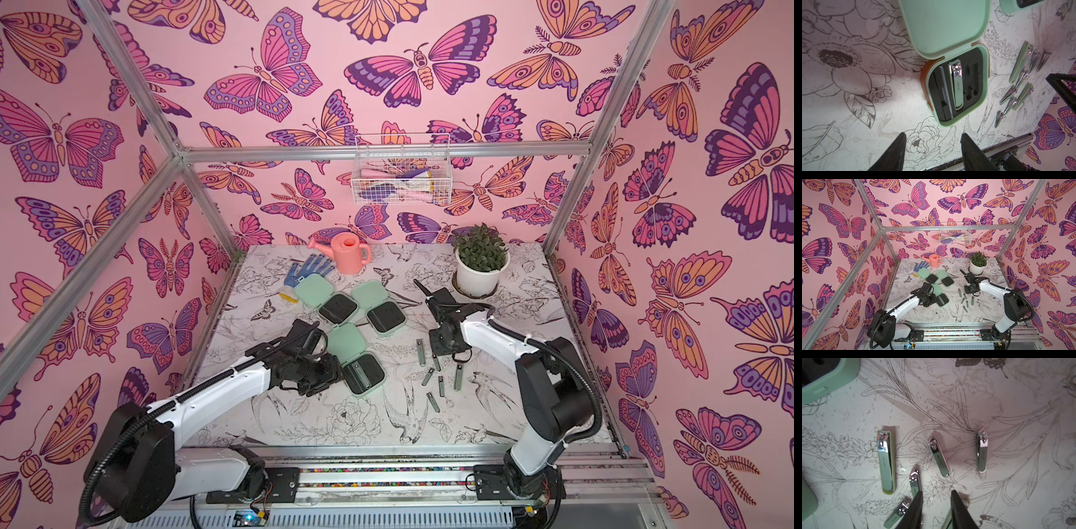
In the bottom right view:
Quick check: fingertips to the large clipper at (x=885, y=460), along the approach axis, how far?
Close to 3.7 centimeters.
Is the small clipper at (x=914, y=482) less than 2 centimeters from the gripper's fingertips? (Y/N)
N.
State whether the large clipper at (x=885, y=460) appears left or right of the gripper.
Left.
